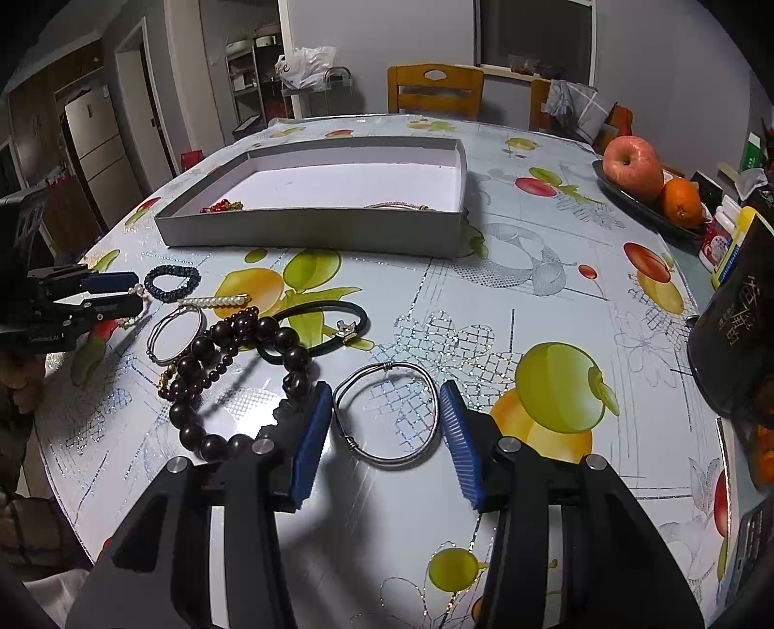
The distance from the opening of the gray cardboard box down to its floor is 3 centimetres.
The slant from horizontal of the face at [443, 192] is 1 deg.
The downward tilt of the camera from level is 48 deg.
